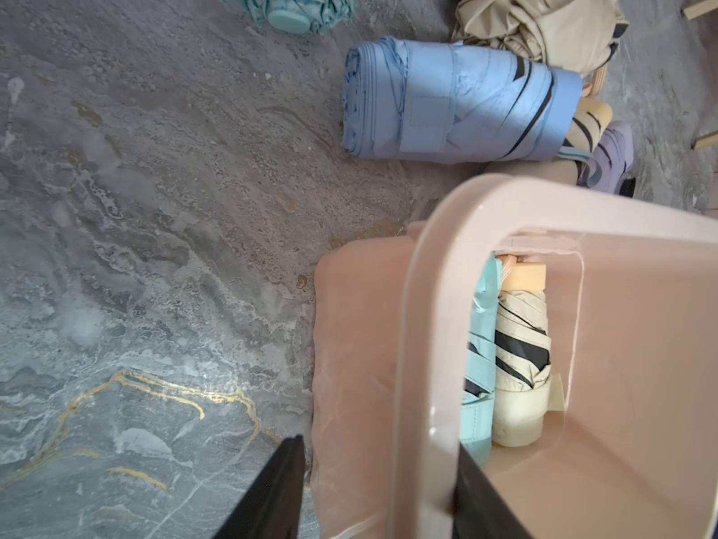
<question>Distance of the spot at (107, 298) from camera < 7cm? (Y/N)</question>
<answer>N</answer>
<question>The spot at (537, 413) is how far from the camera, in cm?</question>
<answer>24.8cm.</answer>
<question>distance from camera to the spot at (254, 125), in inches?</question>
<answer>Its depth is about 6.9in.</answer>
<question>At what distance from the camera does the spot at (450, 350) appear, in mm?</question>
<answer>The camera is 73mm from the spot at (450, 350).</answer>
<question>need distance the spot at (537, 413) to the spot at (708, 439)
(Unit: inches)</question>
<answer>Approximately 4.0in.</answer>
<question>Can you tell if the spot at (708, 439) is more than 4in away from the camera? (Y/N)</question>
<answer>Y</answer>
